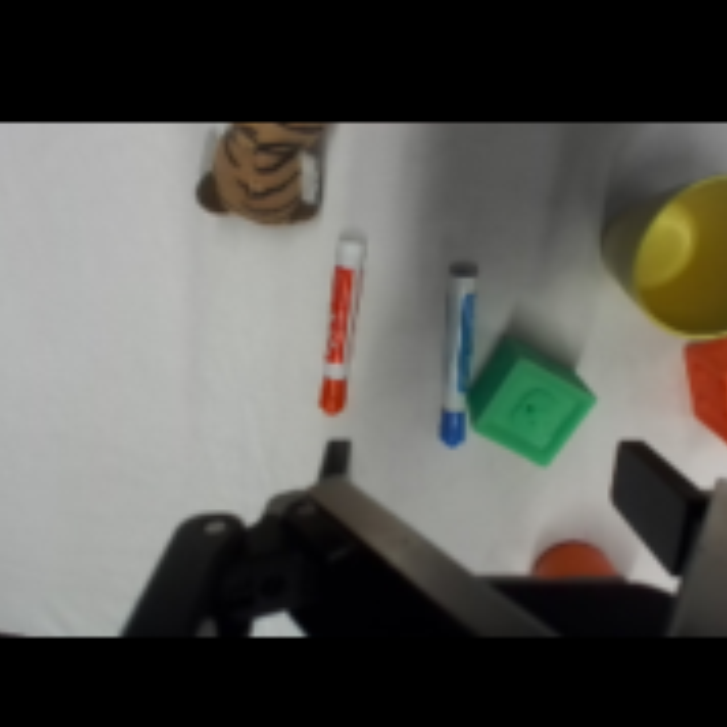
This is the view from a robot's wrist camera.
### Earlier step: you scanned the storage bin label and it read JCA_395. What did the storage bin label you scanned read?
It read JCA_395.

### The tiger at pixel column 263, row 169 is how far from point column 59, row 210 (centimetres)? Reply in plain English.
Somewhere around 17.0 cm.

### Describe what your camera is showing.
My gripper is over a white surface with markers, a green block, a yellow cup, a striped toy and a couple of partly visible red or orange objects.

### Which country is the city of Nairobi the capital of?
Nairobi is the capital of Kenya.

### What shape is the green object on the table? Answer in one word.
Cube

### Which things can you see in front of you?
I can see a striped tiger-like toy, a red marker, a blue marker, a green block, a yellow cup, a red object at the right edge, and an orange object partly hidden by my gripper.

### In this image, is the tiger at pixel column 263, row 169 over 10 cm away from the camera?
yes

